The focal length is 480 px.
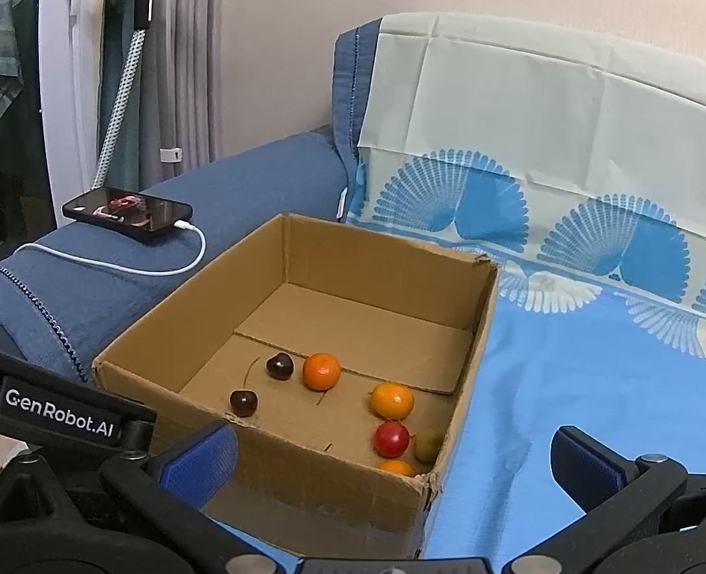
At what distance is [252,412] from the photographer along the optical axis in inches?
17.20

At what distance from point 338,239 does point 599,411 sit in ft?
1.232

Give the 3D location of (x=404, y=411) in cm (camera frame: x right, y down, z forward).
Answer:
(4.7, 11.6, 43.9)

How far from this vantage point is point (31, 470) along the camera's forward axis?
7.7 cm

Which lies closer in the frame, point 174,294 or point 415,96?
point 174,294

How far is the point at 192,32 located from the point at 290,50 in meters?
0.239

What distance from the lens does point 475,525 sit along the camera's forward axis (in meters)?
0.370

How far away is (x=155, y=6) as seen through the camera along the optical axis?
75.3 cm

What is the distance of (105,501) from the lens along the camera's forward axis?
7.9 cm

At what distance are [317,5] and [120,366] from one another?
2.986 ft

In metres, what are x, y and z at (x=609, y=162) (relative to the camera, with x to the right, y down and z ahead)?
(0.406, -0.207, 0.685)

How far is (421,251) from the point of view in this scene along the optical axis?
563mm

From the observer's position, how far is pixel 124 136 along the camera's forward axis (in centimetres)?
89.5

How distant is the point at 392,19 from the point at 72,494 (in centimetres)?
87.9

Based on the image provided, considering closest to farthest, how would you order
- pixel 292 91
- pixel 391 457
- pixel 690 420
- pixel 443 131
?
1. pixel 391 457
2. pixel 690 420
3. pixel 443 131
4. pixel 292 91

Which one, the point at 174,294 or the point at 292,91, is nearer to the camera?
the point at 174,294

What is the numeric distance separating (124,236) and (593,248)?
2.241 ft

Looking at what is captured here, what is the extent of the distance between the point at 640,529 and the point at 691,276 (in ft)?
2.626

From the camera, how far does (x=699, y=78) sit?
588mm

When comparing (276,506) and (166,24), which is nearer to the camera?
(276,506)

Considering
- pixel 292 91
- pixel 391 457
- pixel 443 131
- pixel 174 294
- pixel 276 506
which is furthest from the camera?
pixel 292 91

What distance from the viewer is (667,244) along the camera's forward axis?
67.6cm

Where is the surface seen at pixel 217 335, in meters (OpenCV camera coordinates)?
(-0.149, 0.051, 0.518)
